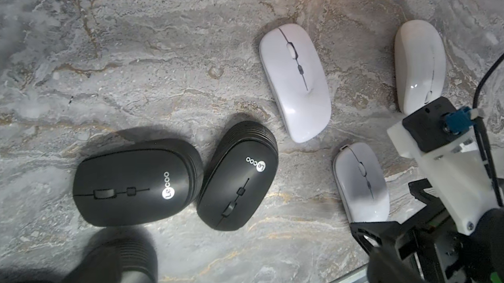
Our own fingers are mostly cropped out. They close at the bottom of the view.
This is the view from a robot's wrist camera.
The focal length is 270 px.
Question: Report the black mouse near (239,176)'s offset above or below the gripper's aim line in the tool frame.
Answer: 5.9 centimeters down

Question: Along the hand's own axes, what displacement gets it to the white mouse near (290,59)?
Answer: 4.2 centimeters to the right; 2.1 centimeters up; 18.0 centimeters forward

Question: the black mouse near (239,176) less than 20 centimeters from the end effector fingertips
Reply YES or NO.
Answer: YES

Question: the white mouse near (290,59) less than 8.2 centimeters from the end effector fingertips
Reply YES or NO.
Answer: NO

